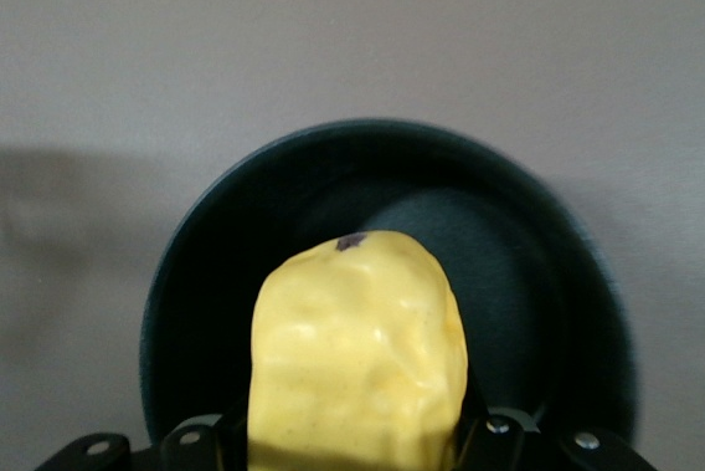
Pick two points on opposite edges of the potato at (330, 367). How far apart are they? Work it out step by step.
Physical size ≈ 5.4 cm
Edges: (252, 367), (467, 367)
Size in pixels = 467 − 252 = 215 px
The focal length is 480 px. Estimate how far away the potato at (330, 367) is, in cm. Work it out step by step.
Depth = focal length × physical size / size in pixels = 480 × 5.4 / 215 = 12.1 cm
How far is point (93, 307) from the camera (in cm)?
27.6
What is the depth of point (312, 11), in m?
0.26
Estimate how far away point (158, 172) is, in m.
0.27
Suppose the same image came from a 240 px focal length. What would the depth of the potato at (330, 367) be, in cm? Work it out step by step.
Depth = focal length × physical size / size in pixels = 240 × 5.4 / 215 = 6.0 cm
